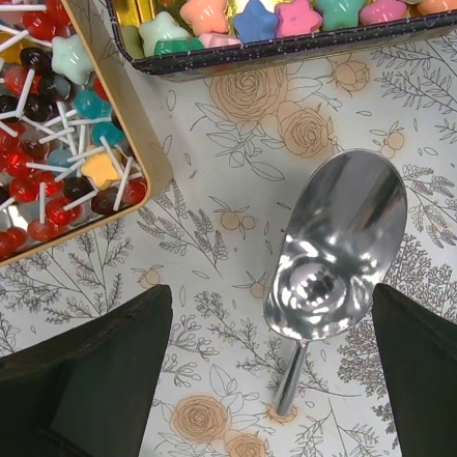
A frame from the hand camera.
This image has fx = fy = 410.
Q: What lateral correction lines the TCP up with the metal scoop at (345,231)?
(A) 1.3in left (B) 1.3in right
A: B
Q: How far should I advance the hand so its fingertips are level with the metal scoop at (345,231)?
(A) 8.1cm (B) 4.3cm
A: B
